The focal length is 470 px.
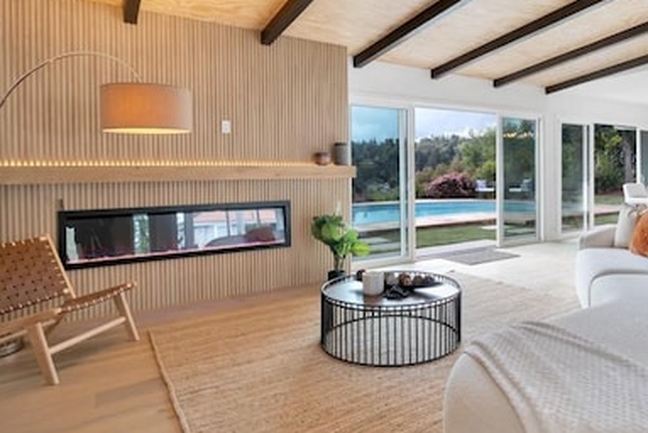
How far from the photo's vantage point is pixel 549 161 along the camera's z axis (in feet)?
22.9

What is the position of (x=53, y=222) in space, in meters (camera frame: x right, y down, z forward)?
(-2.06, 0.02, 4.07)

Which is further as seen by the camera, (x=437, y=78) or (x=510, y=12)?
(x=437, y=78)

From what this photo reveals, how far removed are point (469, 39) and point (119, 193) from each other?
3.82 meters

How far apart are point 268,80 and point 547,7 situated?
112 inches

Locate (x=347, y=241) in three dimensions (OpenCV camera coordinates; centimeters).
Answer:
(27, 23, 469)

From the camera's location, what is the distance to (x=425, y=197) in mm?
6239

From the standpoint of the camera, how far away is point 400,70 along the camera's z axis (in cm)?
573

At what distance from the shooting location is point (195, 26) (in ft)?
14.4

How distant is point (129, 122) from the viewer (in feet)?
10.5

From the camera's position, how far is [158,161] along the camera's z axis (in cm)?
435

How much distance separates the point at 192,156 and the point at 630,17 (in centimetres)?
459

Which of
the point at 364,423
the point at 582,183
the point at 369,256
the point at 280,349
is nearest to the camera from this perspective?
the point at 364,423

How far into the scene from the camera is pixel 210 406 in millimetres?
2540

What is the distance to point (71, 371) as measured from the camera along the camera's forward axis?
123 inches

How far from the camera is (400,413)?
230 centimetres

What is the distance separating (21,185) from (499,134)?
5.62 metres

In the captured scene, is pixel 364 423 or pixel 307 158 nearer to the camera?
pixel 364 423

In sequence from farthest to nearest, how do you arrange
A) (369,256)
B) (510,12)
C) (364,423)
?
1. (369,256)
2. (510,12)
3. (364,423)

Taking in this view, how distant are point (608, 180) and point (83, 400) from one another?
8200 millimetres

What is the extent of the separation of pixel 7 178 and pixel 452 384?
11.7 feet

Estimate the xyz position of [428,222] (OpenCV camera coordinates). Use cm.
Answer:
(158, 8, 677)
